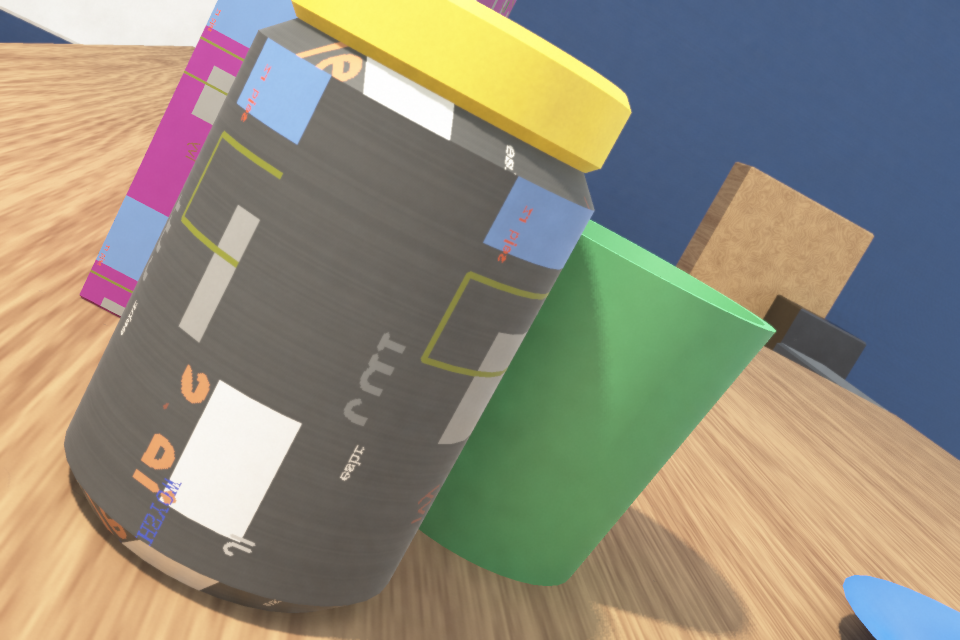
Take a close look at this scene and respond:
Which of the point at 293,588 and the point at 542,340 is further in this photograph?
the point at 542,340

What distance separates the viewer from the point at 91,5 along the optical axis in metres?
1.632

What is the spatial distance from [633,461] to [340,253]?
11.0 cm

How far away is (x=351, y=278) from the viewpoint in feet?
0.555

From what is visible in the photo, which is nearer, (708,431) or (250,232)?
(250,232)

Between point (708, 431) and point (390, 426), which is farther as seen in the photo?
point (708, 431)

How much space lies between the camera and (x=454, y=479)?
0.253 meters

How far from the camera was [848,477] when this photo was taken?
68.3cm

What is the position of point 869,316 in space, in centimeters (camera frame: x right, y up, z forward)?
(119.4, 1.1, 337.4)

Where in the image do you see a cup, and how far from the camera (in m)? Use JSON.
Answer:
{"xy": [590, 409], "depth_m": 0.242}

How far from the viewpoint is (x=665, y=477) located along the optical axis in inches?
17.12

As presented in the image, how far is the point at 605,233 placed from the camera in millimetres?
309

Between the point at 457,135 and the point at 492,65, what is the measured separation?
0.012m

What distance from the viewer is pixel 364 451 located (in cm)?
17.9

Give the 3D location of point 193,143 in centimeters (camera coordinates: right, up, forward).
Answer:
(-7.3, 4.5, 28.0)

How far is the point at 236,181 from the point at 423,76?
3.5 centimetres

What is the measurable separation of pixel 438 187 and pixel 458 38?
22 millimetres

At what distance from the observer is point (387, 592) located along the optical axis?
221 millimetres
